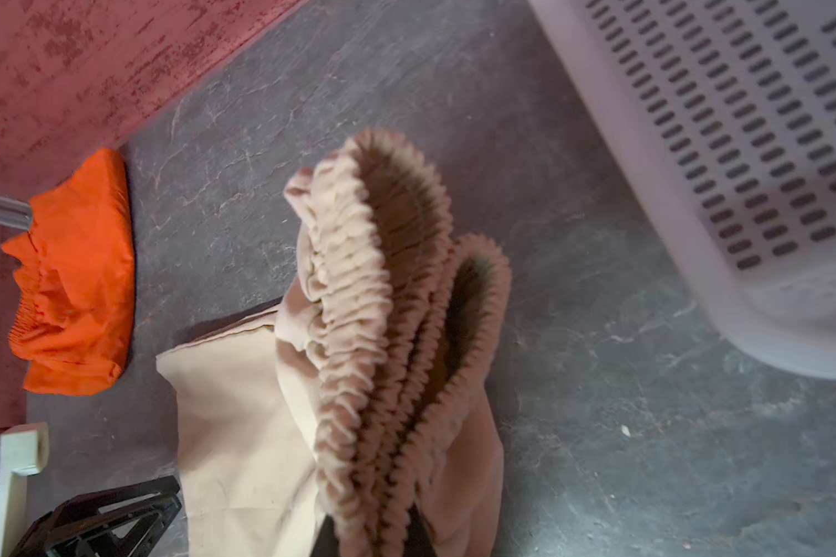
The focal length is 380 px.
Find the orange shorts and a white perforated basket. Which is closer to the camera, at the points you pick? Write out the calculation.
Orange shorts: pixel (77, 289), depth: about 54.8 cm
White perforated basket: pixel (761, 161), depth: about 21.2 cm
Depths: 21.2 < 54.8
Closer to the camera: white perforated basket
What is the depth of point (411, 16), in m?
0.336
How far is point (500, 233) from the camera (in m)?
0.284
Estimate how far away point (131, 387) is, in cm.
49.6
